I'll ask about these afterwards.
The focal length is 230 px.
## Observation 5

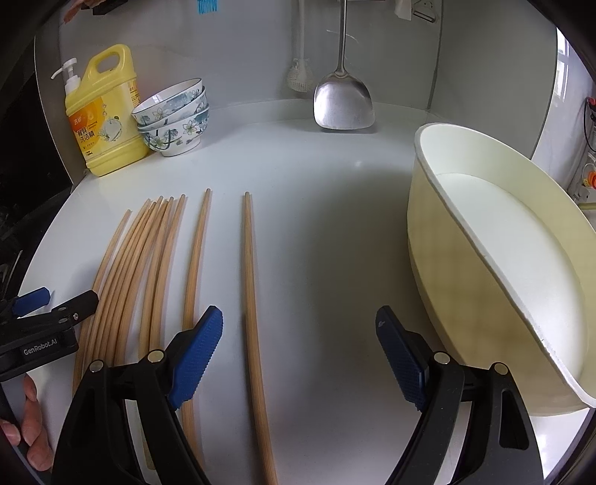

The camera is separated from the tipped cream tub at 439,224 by 9.1 cm.
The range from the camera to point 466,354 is 8.5 cm.
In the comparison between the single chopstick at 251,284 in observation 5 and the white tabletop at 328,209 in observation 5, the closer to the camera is the single chopstick.
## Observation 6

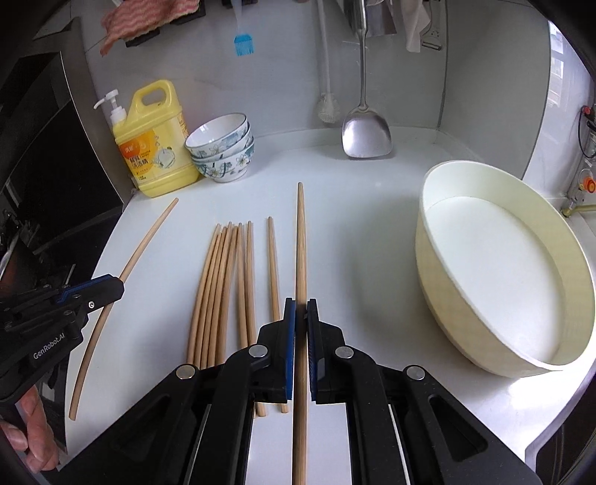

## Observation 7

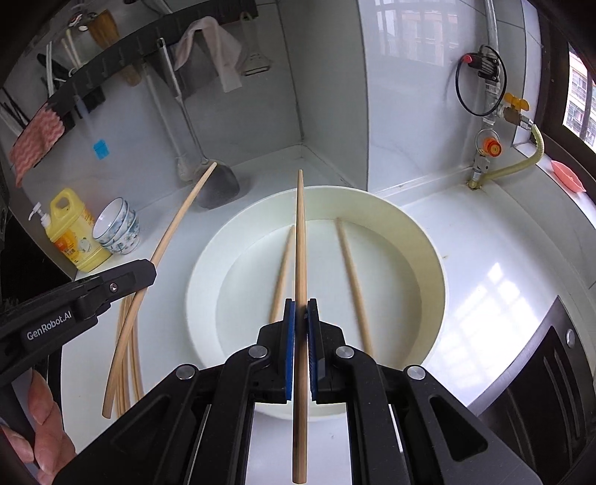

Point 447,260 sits 30.1 cm from the camera.
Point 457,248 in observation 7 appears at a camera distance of 30.9 cm.
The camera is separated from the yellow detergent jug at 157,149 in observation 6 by 32.1 cm.
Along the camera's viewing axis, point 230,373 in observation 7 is 6.6 cm out.
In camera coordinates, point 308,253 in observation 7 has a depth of 31.9 cm.
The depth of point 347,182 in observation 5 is 22.8 cm.
